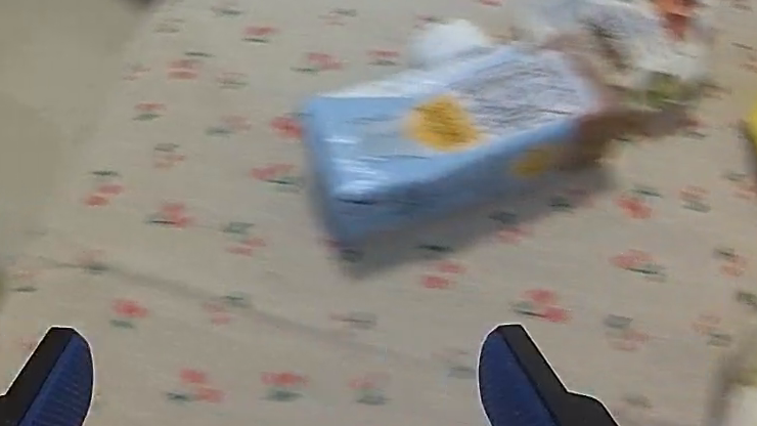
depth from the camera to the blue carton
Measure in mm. 219
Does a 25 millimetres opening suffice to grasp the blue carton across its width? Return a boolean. false
